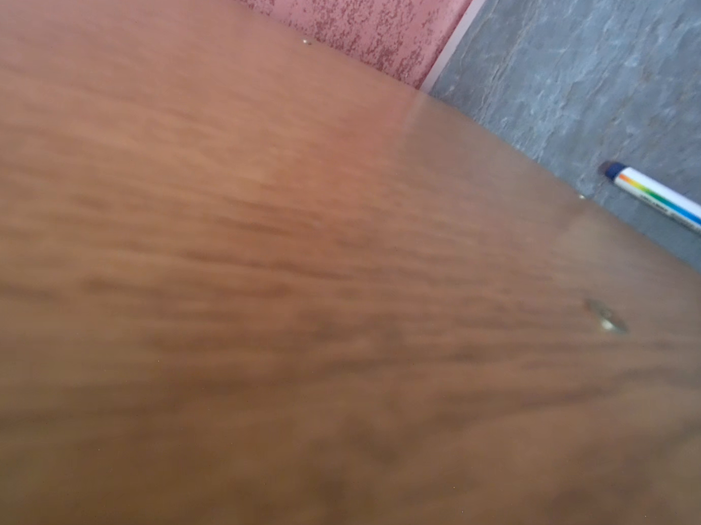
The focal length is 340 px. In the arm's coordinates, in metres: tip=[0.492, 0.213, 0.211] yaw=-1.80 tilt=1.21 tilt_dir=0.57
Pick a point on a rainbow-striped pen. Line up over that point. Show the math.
Rainbow-striped pen: pixel (691, 219)
Where the gripper would land: (632, 387)
Offset right in the picture ~ 0.039 m
Offset up in the picture ~ 0.077 m
Picture right, in the arm's axes = (cos(yaw), sin(yaw)) = (cos(-1.80), sin(-1.80)) = (-0.227, -0.974)
Picture up, in the arm's axes = (-sin(yaw), cos(yaw)) = (0.974, -0.227)
Move = offset right * picture right + offset up * picture up = 0.039 * (-0.227, -0.974) + 0.077 * (0.974, -0.227) = (0.066, -0.055) m
Goal = tip + move = (0.492, 0.213) + (0.066, -0.055) = (0.558, 0.158) m
Distance to move = sqrt(0.066**2 + (-0.055)**2) = 0.086 m
Lined up before moving (within 0.02 m)? 0.086 >= 0.02, so no
